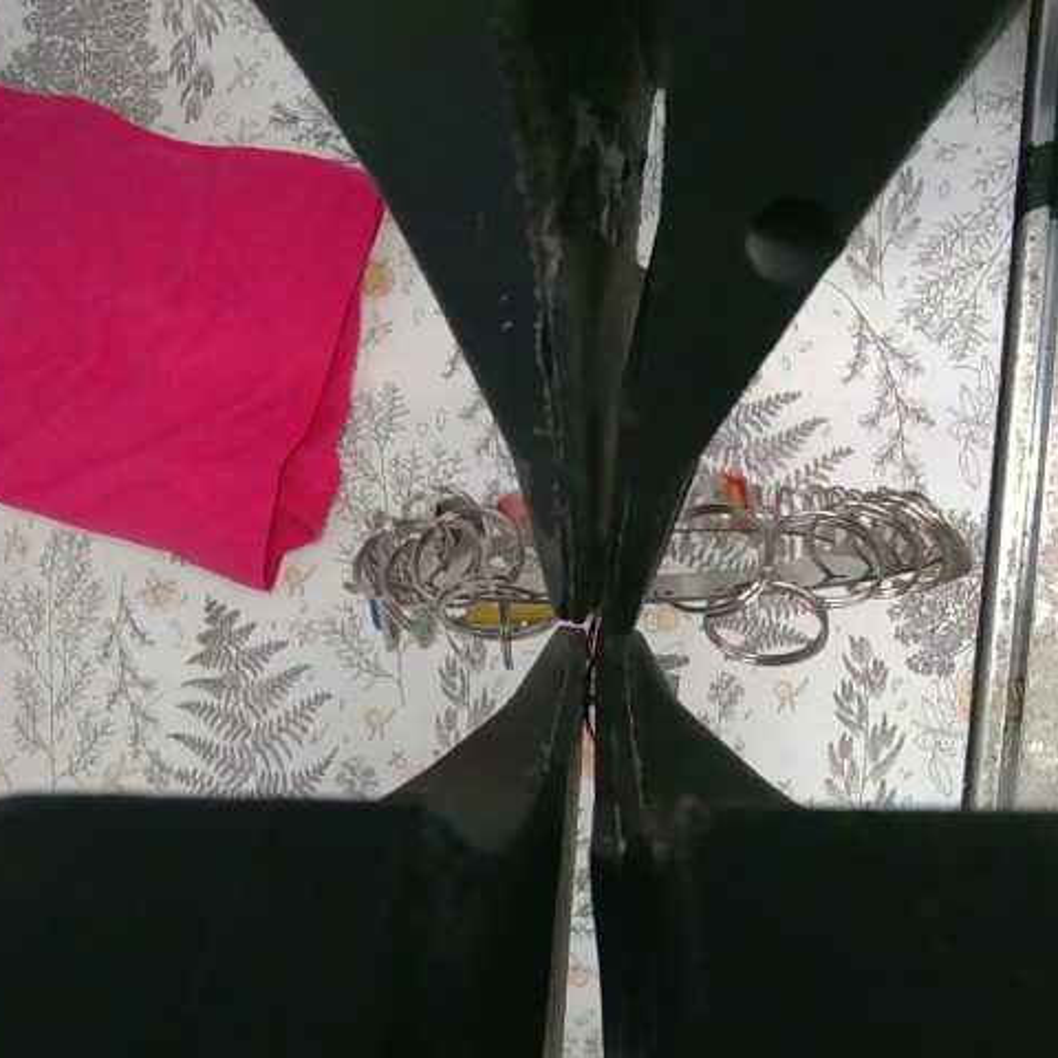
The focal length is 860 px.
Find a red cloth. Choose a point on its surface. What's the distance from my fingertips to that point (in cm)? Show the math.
Where the fingertips would meet: at (587, 648), depth ≈ 14.9 cm
Red cloth: at (131, 298), depth ≈ 45.0 cm
Forward = object depth - fingertip depth = 45.0 - 14.9 = 30.1 cm
Right of the fingertips ≈ -25.0 cm
Down from the fingertips ≈ -14.7 cm
Distance = √(forward² + right² + down²) = √(30.1² + (-25.0)² + (-14.7)²) = 41.8 cm
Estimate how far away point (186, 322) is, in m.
0.446
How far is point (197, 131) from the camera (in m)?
0.463
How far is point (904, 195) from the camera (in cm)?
41.1
